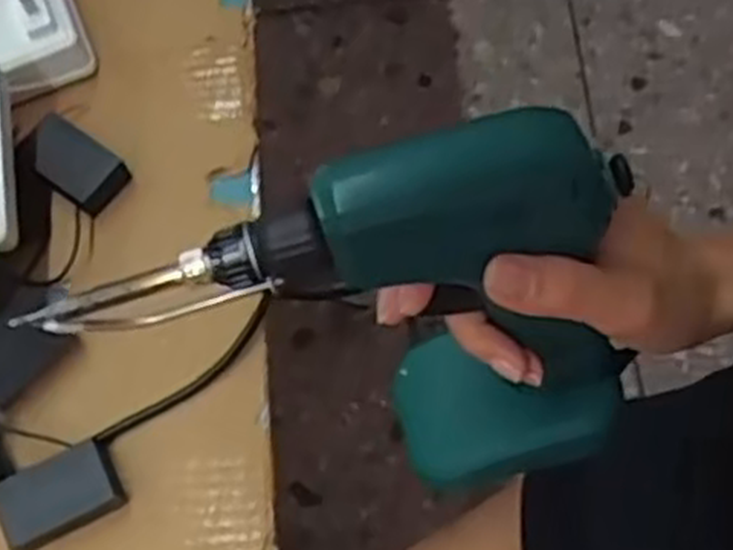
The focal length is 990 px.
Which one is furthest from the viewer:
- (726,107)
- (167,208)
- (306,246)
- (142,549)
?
(726,107)

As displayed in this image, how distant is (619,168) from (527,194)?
3.7 cm

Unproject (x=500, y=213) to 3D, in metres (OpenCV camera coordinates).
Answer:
(0.041, -0.019, 0.307)

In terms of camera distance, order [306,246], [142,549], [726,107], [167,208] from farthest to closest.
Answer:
[726,107]
[167,208]
[142,549]
[306,246]

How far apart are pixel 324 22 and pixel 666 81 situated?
449mm

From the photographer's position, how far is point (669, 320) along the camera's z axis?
345mm

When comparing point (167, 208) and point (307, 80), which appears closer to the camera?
point (167, 208)

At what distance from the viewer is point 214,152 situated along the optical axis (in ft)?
1.543

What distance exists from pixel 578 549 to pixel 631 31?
91.5 centimetres

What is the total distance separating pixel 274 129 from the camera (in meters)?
1.230

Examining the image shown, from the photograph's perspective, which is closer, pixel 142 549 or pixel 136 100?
pixel 142 549

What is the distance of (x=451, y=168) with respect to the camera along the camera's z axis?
0.290 m

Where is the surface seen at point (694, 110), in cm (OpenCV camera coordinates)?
(41.2, -20.7, 126.7)

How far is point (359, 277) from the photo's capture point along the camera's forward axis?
31.3 centimetres

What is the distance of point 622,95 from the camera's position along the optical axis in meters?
1.269

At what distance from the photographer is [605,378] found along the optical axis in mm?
395

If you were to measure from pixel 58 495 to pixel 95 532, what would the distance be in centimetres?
2.3

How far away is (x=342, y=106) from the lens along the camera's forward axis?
4.306 ft

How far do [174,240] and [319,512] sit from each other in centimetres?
70.8

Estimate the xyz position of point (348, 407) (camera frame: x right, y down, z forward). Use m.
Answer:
(-0.020, 0.153, 1.149)

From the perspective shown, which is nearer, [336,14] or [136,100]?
[136,100]

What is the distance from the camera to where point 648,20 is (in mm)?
1281

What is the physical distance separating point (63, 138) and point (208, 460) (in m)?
0.167
